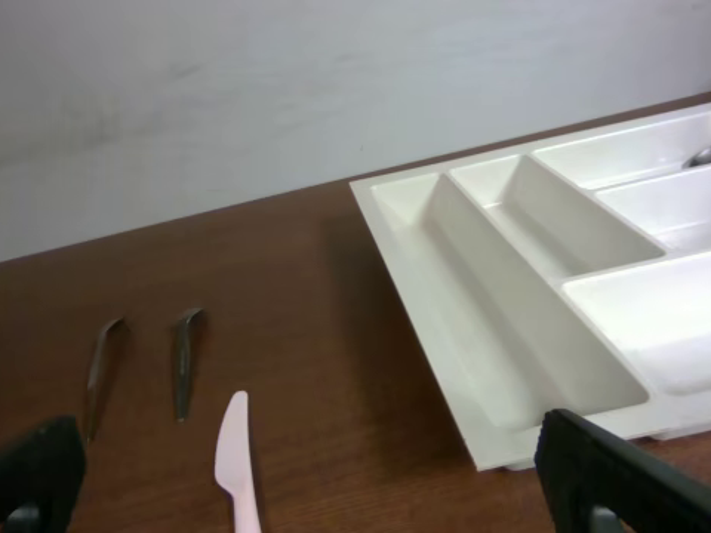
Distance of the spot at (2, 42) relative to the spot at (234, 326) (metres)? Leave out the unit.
0.382
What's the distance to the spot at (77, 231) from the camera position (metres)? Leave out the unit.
0.567
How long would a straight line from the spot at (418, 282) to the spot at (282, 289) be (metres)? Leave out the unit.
0.149
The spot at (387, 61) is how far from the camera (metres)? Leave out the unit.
0.562
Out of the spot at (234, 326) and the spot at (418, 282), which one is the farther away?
spot at (234, 326)
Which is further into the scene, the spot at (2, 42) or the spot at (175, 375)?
spot at (2, 42)
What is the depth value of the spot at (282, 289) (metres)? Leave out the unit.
0.434
